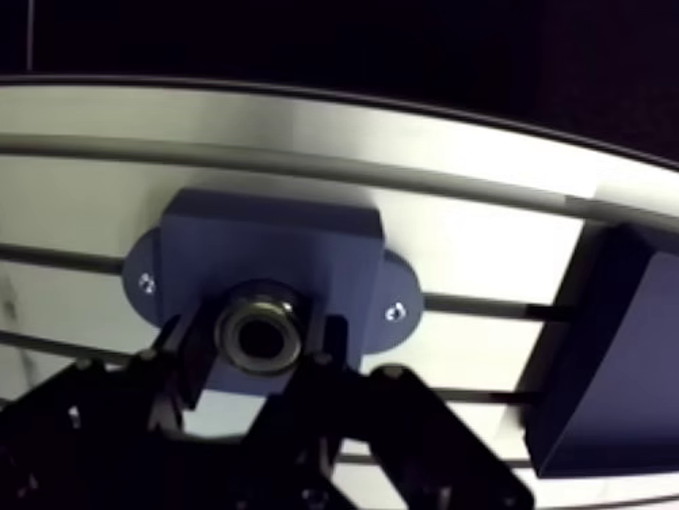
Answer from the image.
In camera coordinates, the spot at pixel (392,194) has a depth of 188 mm.
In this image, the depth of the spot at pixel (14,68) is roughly 164 mm.
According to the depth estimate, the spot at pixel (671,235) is 183 mm from the camera.
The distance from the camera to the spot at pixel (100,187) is 185 mm.
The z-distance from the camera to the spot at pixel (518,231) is 194 mm.
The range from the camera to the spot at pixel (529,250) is 198 mm.
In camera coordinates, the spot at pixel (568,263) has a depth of 201 mm.
